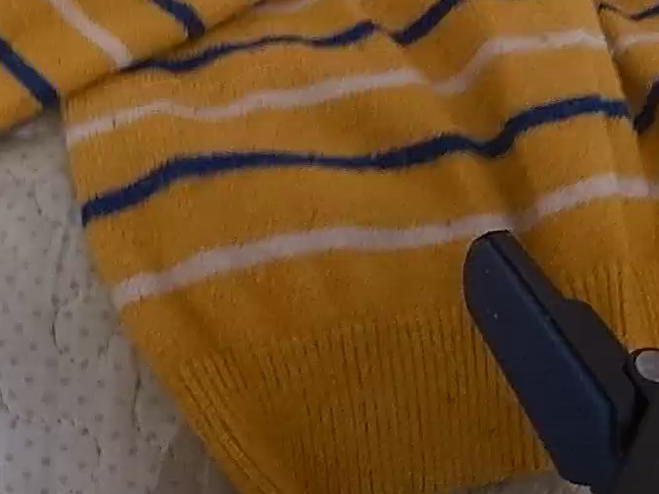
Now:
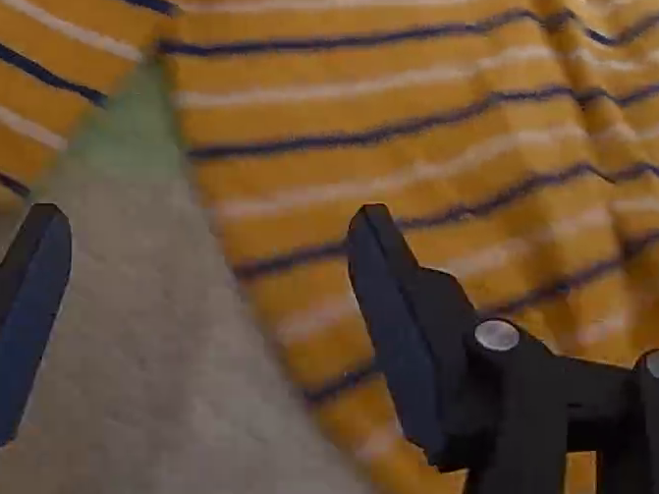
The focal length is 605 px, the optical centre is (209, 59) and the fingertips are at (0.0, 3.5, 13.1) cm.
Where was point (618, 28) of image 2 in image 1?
out of view
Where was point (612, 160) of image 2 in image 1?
out of view
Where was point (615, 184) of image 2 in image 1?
[637, 23]
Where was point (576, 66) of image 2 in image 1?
out of view
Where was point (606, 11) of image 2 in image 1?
out of view
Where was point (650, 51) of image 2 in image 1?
out of view
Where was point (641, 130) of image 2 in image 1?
out of view
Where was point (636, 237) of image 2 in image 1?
[658, 80]
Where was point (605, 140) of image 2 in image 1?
out of view
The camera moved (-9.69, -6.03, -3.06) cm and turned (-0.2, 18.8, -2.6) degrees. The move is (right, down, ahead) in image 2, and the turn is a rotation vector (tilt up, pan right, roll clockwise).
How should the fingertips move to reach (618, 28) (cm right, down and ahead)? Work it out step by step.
Match in image 1: out of view, so can't triangulate
Estimated depth ~ 25.6 cm
Right of the camera ~ 20.7 cm
Down from the camera ~ -1.6 cm
Offset = (right, down, depth) - fingertips = (20.7, -1.6, 25.6) - (0.0, 3.5, 13.1) = (20.7, -5.1, 12.5) cm
Between the fingers? no
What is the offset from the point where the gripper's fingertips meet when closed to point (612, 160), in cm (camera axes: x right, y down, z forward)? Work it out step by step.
Match in image 1: out of view, so can't triangulate
Estimated depth ~ 21.2 cm
Right of the camera ~ 17.0 cm
Down from the camera ~ 4.3 cm
Offset = (right, down, depth) - fingertips = (17.0, 4.3, 21.2) - (0.0, 3.5, 13.1) = (17.0, 0.8, 8.1) cm
Between the fingers? no
